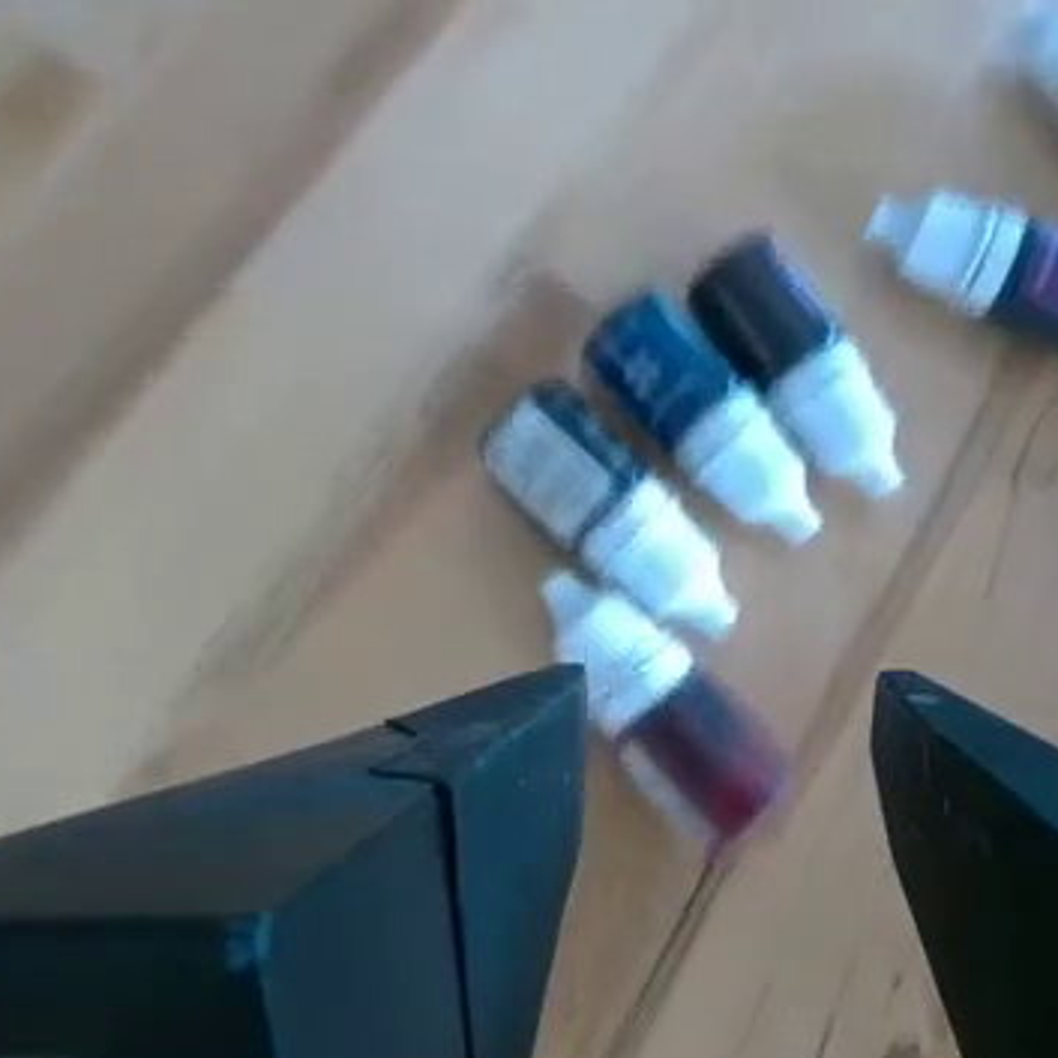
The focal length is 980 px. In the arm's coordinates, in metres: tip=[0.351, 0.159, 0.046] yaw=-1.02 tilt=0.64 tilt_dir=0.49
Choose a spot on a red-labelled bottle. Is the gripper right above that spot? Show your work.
Red-labelled bottle: at (708, 765)
Where the gripper would land: (709, 735)
Error right in the picture: about 0.000 m
Error up in the picture: about -0.004 m
Picture right, in the arm's axes = (cos(yaw), sin(yaw)) = (cos(-1.02), sin(-1.02)) = (0.523, -0.852)
Picture up, in the arm's axes = (-sin(yaw), cos(yaw)) = (0.852, 0.523)
Move = error right * picture right + error up * picture up = 0.000 * (0.523, -0.852) + (-0.004) * (0.852, 0.523) = (-0.003, -0.002) m
Target = tip + move = (0.351, 0.159) + (-0.003, -0.002) = (0.348, 0.157) m
Length of the move = sqrt((-0.003)^2 + (-0.002)^2) = 0.004 m
Lined up (within 0.02 m)? 0.004 < 0.02, so yes
